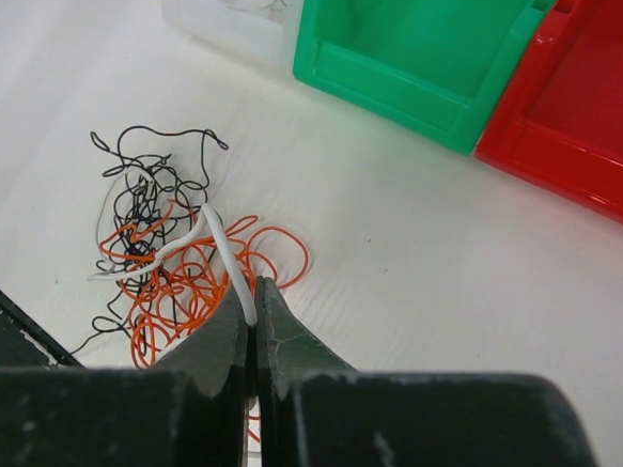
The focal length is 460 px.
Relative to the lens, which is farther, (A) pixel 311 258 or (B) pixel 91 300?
(B) pixel 91 300

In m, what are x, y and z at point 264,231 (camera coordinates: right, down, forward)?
(-0.032, -0.001, 0.304)

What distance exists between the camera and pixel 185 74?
1.155ft

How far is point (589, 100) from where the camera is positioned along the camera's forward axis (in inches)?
11.10

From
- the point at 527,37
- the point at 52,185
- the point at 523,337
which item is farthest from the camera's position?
the point at 52,185

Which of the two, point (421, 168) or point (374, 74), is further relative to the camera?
point (421, 168)

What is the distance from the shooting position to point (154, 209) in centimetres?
32.3

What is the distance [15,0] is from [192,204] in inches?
12.24

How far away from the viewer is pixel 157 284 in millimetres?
301

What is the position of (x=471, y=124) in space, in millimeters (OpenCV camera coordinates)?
(83, -57, 252)

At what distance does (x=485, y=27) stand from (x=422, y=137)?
0.273 ft

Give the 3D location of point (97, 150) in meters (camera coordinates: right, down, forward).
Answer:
(-0.171, -0.067, 0.351)

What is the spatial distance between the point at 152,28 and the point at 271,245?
22.1cm

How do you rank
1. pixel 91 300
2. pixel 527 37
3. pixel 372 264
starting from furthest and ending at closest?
pixel 91 300 > pixel 372 264 > pixel 527 37

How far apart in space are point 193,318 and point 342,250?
0.344 feet

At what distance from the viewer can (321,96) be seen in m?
0.32

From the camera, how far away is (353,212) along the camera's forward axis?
0.970 feet

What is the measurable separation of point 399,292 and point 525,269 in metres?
0.07

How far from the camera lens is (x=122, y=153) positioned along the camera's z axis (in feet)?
1.13

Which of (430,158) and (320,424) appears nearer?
(320,424)

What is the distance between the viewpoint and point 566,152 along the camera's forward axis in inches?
9.38

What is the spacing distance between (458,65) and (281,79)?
0.387 ft

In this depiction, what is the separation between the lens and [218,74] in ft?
1.13
